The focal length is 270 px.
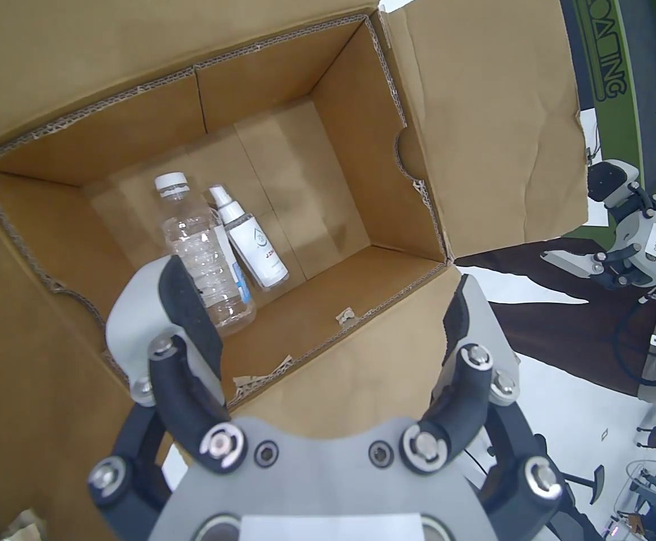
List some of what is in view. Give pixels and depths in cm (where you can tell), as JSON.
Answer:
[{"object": "cardboard box", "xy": [343, 133], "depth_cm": 32.2}, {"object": "spray bottle", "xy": [252, 246], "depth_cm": 31.9}, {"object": "water bottle", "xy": [204, 258]}]

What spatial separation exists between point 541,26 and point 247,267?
353 mm

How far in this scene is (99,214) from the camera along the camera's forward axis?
27.8 cm

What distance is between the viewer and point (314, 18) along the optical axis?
0.593 feet

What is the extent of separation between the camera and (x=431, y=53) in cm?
20.3

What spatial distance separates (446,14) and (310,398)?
1.051 ft

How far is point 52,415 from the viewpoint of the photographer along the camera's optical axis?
0.121m

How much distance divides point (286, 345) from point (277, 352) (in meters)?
0.011

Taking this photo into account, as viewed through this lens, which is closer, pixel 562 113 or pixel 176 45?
pixel 176 45

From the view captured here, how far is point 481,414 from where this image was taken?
69 mm

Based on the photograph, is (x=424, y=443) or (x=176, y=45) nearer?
(x=424, y=443)

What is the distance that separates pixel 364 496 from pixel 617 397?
3424mm

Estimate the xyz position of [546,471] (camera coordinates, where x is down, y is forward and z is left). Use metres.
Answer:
(0.049, 0.062, -0.054)

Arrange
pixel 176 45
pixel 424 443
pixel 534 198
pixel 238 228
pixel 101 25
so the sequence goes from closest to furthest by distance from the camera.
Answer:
pixel 424 443 → pixel 101 25 → pixel 176 45 → pixel 534 198 → pixel 238 228

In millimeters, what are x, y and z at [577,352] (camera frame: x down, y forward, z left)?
(194, 606, -589)

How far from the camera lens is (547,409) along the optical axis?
1.815 metres

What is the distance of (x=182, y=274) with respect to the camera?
11.2 cm

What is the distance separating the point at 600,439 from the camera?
82.83 inches
